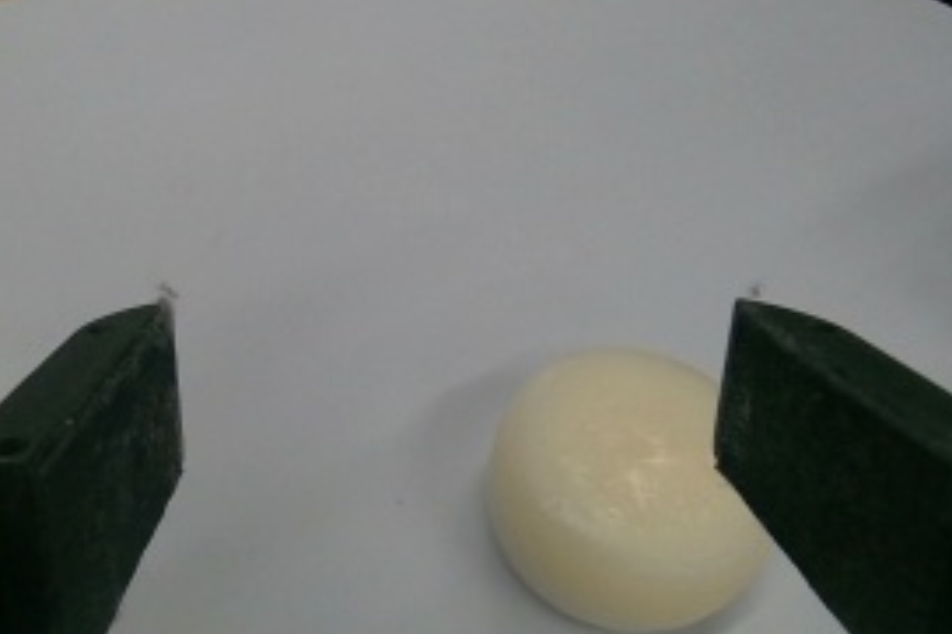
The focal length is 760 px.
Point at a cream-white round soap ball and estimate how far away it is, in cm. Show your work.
Pixel: (631, 537)
Endpoints: (570, 358), (663, 630)
Size in pixels = √((663 − 570)² + (630 − 358)²) = 287 px
Real size ≈ 6.4 cm
Distance = focal length × real size / size in pixels = 760 × 6.4 / 287 = 16.9 cm
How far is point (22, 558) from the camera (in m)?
0.066
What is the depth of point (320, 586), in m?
0.184
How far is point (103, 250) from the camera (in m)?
0.252
